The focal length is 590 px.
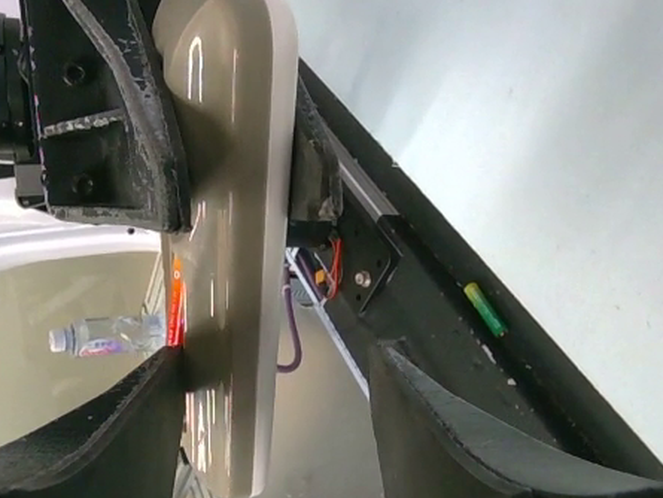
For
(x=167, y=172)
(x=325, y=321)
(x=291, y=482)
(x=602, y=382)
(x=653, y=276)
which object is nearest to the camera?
(x=167, y=172)

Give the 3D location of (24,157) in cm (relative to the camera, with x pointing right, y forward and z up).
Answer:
(-12.7, 23.2, 3.8)

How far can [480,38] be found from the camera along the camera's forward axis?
418 mm

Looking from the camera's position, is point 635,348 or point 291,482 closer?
point 635,348

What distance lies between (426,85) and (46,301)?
114.2cm

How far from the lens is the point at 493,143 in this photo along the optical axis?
409 mm

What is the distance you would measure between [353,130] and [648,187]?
265 mm

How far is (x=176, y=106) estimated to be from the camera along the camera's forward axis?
112 mm

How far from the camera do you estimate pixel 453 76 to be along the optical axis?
43.8cm

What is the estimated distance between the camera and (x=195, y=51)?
0.105 metres

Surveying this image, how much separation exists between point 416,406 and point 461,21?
1.282ft

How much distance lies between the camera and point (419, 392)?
0.106 metres

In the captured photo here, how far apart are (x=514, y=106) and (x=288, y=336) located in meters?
0.327

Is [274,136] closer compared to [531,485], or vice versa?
[531,485]

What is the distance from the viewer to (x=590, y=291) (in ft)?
1.155

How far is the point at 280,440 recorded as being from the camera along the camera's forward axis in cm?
62.7

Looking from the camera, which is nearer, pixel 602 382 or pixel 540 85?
pixel 602 382

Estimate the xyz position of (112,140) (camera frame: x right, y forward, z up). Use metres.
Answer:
(-0.058, 0.152, 0.029)

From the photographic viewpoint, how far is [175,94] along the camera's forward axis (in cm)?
11.1

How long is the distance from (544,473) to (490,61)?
384mm

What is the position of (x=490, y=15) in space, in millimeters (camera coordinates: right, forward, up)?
(107, 412, 157)

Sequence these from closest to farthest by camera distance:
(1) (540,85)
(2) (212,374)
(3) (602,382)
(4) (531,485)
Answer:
(4) (531,485)
(2) (212,374)
(3) (602,382)
(1) (540,85)

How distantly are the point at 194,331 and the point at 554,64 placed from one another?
32.1 cm
